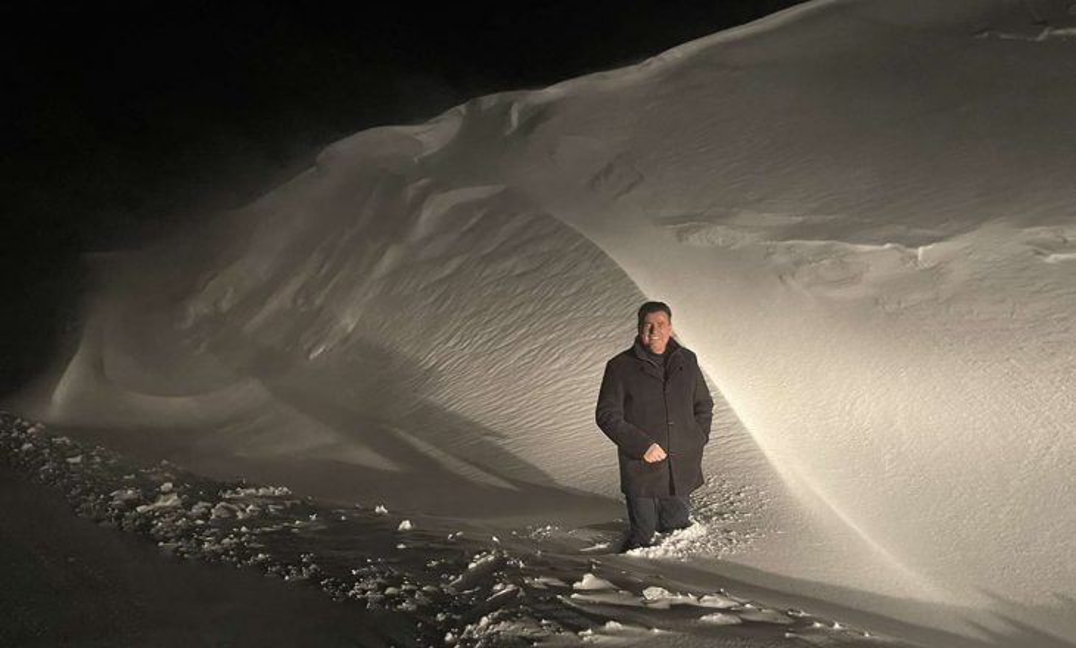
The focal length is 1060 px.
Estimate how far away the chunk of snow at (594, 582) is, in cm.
387.3
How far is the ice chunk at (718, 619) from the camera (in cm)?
357.8
